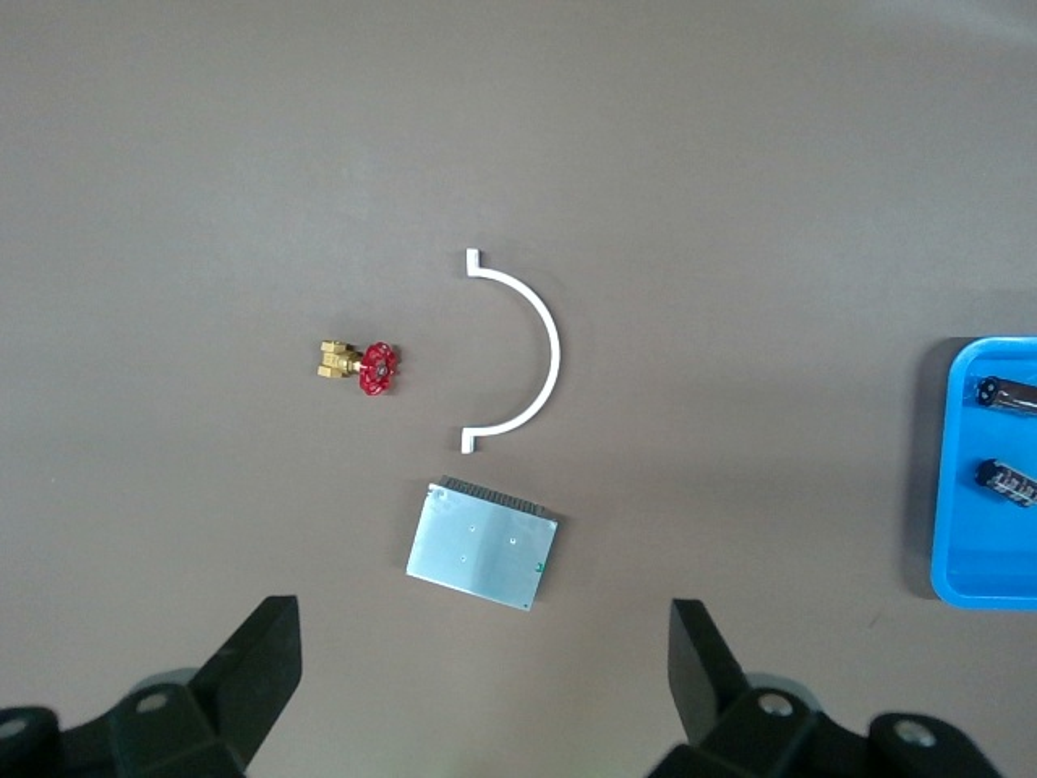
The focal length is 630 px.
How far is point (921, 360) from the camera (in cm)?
60.2
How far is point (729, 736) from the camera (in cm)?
9.7
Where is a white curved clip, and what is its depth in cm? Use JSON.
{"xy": [477, 271], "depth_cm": 59.5}
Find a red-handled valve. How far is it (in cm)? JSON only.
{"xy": [376, 368], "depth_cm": 59.7}
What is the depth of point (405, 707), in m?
0.689
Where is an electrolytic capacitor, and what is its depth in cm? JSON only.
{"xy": [995, 474], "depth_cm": 58.9}
